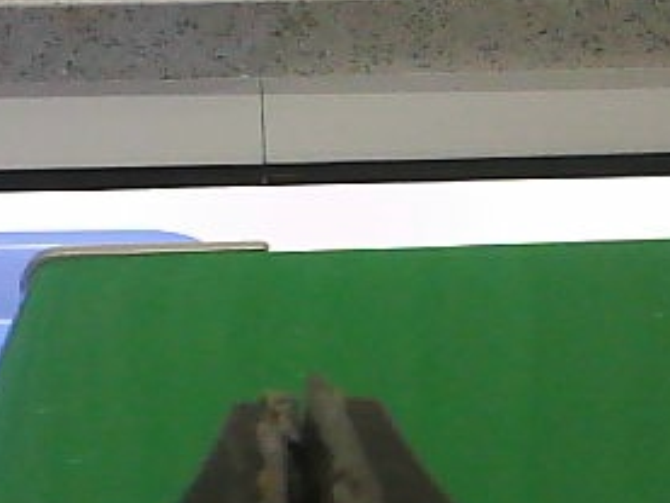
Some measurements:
(1) Can you tell how far the green conveyor belt seen at column 538, row 407 is from the camera, in millimetres?
Solution: 310 mm.
(2) Could you check which is nearer to the camera, the point at column 76, row 339 or the point at column 151, row 6?
Solution: I'd say the point at column 76, row 339.
(3) Estimate the distance between the camera and the point at column 344, row 349. Give it in millimetres.
Solution: The camera is 334 mm from the point at column 344, row 349.
